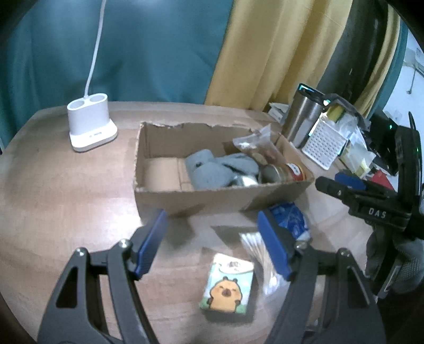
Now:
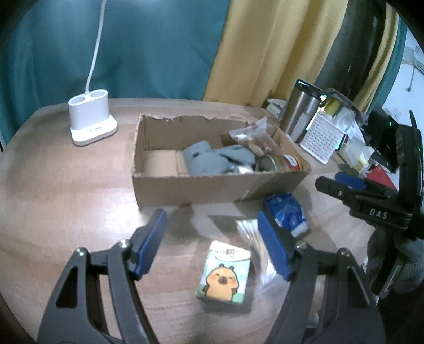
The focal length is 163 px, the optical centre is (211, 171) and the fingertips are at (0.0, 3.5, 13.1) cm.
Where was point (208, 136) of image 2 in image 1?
[210, 143]
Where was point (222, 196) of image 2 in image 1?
[226, 207]
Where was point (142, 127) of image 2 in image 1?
[143, 134]
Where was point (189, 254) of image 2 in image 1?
[193, 266]
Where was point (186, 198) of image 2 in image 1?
[189, 209]
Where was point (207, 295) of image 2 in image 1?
[211, 307]
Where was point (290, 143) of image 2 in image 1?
[293, 150]
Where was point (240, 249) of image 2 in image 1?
[243, 262]
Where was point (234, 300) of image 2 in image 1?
[237, 311]
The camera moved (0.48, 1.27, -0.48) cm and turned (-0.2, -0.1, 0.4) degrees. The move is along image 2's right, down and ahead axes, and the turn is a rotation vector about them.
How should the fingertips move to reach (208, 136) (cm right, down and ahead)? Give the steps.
Same point in image 1: (210, 143)
Lens distortion: small
Without the rotation = (210, 143) rotated by (0.2, 0.1, -0.4) degrees = (210, 142)
Parallax in y = 142 − 136 = 6 px, too small to triangulate
Depth ≈ 27.6 cm
Right of the camera = (x − centre x) × depth / focal length = (208 − 211) × 27.6 / 163 = -0.5 cm
Down from the camera = (y − centre y) × depth / focal length = (136 − 171) × 27.6 / 163 = -5.9 cm
From the fingertips = (right, down, depth) − fingertips = (-0.5, -5.9, 27.6) − (0.0, 3.5, 13.1) = (-0.5, -9.4, 14.5) cm
Would the fingertips close on that exact spot? no
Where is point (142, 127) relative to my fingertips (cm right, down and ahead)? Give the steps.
Same point in image 1: (143, 134)
Lens distortion: small
Without the rotation = (143, 134) rotated by (0.2, 0.1, -0.4) degrees = (143, 134)
Parallax in y = 134 − 127 = 7 px, too small to triangulate
Depth ≈ 22.2 cm
Right of the camera ≈ -10.3 cm
Down from the camera ≈ -6.6 cm
From the fingertips = (right, down, depth) − fingertips = (-10.3, -6.6, 22.2) − (0.0, 3.5, 13.1) = (-10.3, -10.1, 9.1) cm
Would the fingertips close on that exact spot? no
